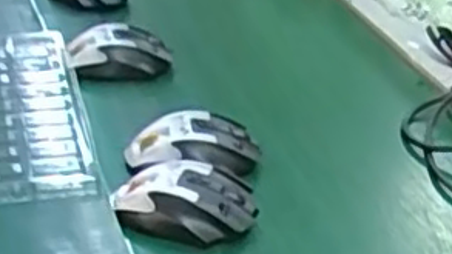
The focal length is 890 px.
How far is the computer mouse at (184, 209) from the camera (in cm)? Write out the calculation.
Edge pixels: (114, 190), (255, 224)
True size ≈ 11.7 cm
Size in the image = √((255 − 114)² + (224 − 190)²) = 145 px
Distance from the camera = focal length × true size ÷ size in the image = 890 × 11.7 ÷ 145 = 71.8 cm
